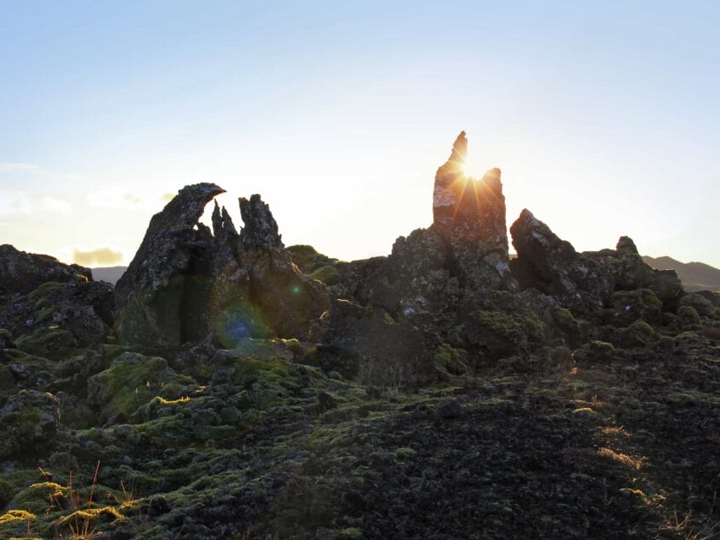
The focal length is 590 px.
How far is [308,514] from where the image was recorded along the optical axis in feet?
46.5

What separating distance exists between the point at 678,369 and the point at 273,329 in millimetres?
27247

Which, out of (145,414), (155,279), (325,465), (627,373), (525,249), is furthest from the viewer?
(525,249)

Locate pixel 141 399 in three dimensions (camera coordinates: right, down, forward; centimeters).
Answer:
(-1008, 600, 2684)

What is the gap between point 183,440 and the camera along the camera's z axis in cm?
2204

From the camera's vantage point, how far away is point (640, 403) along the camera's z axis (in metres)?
25.1

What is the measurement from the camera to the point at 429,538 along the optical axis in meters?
13.0

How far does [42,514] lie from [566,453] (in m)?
15.1

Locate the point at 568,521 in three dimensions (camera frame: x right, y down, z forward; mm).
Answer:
(4877, 5893, 14092)

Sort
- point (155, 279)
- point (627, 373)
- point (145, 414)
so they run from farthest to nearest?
point (155, 279) → point (627, 373) → point (145, 414)

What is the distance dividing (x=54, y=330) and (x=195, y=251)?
13.1 m

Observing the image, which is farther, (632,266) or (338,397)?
(632,266)

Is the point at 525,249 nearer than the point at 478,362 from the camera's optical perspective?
No

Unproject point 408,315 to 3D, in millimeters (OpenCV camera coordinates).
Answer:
(3776, 3602, 46479)

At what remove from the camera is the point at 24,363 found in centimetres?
3630

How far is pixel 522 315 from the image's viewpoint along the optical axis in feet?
135

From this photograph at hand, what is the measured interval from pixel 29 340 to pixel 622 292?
4986 cm

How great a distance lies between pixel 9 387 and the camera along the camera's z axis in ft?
105

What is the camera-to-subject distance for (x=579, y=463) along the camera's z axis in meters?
17.8

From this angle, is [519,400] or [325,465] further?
[519,400]

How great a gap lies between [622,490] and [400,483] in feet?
19.0

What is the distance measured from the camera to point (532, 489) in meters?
15.9

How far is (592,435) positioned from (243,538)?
13.0 meters
